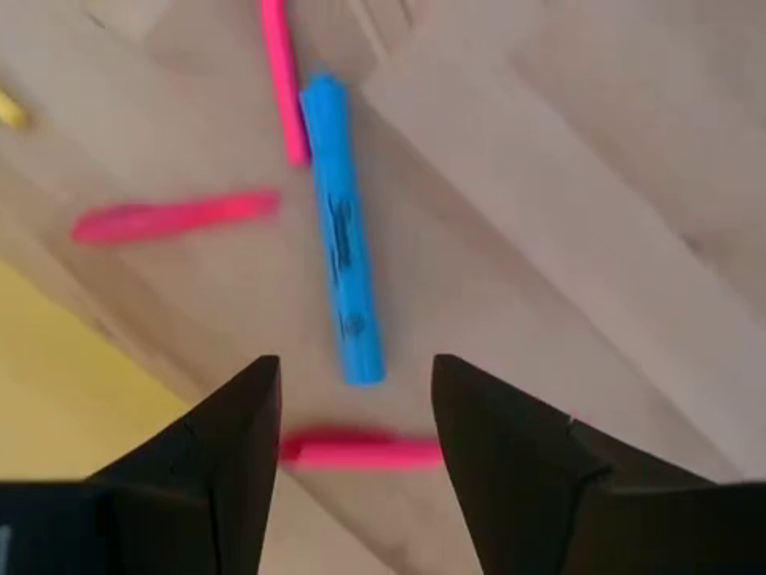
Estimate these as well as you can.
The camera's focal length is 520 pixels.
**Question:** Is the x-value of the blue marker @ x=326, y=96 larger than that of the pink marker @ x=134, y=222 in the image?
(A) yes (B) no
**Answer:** A

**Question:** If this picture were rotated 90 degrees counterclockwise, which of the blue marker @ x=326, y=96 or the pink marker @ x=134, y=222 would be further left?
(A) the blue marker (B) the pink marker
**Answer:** A

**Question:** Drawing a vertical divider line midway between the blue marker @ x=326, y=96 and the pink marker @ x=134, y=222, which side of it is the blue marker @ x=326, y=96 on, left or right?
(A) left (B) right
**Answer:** B

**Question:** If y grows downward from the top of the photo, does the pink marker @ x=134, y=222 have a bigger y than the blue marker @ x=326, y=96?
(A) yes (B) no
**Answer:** A

